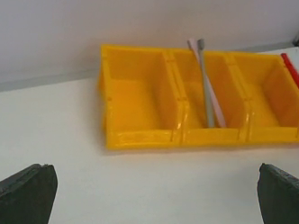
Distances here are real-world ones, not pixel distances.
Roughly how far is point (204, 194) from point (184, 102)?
0.490 ft

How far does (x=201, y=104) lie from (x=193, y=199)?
7.75 inches

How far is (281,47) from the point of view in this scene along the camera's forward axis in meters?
0.901

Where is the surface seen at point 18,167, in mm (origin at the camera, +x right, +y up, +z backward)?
(-192, -82, -516)

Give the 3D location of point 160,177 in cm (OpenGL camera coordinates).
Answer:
(1.8, -10.5, -55.7)

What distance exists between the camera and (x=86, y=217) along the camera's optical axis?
0.490 m

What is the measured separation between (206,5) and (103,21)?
0.210m

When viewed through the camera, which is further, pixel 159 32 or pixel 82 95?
pixel 159 32

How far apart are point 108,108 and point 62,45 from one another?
0.163m

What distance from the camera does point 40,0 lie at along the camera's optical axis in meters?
0.538

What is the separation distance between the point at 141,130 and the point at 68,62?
207 mm

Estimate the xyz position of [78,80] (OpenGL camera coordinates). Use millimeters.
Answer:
(-130, 57, -654)

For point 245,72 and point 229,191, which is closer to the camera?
point 229,191

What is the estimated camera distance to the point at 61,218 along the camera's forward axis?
481mm

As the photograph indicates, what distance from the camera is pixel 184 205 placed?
533 millimetres

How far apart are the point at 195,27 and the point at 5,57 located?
366 mm

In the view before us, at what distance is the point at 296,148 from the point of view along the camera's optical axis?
661 millimetres

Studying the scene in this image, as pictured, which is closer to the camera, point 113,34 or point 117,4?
point 117,4

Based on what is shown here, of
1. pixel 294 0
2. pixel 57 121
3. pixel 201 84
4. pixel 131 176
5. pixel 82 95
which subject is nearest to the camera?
pixel 131 176

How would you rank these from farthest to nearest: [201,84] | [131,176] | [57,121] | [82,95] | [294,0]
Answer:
[294,0]
[201,84]
[82,95]
[57,121]
[131,176]

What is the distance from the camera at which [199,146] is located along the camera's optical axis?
612mm

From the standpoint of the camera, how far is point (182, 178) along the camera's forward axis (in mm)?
563

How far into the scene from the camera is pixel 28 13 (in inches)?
21.49
